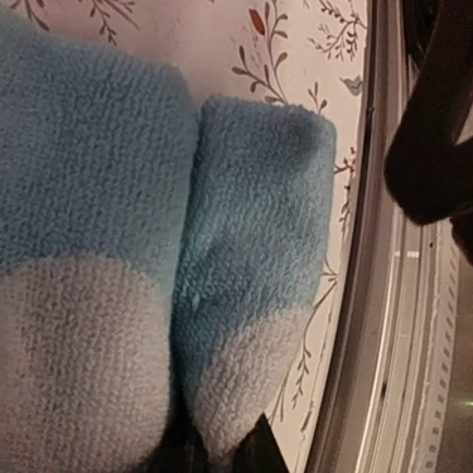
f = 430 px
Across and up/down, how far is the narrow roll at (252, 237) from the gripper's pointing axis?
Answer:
right by 0.7 cm; up by 4.4 cm
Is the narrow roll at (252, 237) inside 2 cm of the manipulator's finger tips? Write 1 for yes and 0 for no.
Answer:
0
